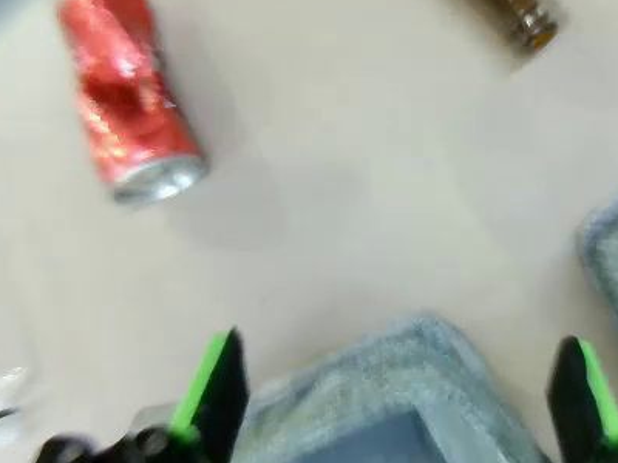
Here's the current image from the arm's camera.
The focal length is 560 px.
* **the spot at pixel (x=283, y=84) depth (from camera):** 293 mm
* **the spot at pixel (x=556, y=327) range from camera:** 254 mm
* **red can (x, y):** (x=125, y=114)
